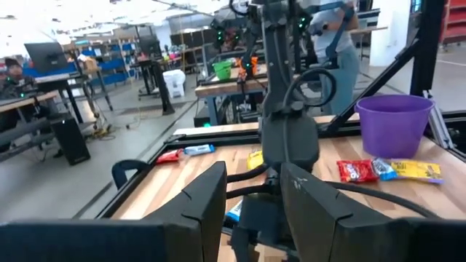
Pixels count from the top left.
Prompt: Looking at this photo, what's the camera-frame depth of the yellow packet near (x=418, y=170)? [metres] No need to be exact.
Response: 0.46m

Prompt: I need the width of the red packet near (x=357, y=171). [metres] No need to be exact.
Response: 0.06m

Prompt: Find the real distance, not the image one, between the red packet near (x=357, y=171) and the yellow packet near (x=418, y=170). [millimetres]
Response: 109mm

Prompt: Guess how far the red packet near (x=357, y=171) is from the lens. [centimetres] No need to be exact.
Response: 49cm

